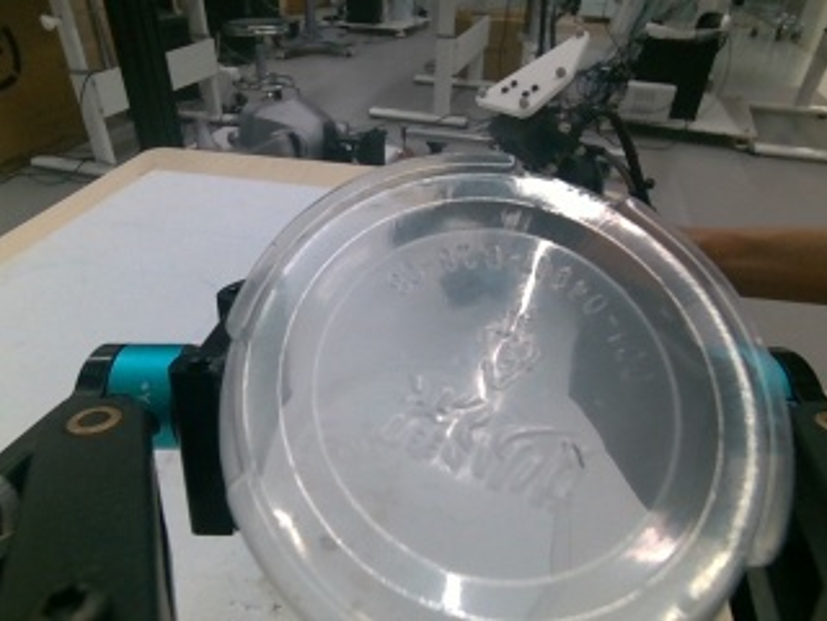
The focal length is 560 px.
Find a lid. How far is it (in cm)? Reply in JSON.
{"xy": [505, 438], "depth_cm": 7.2}
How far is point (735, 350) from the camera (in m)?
0.070
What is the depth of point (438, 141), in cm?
236.1
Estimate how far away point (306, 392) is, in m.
0.074
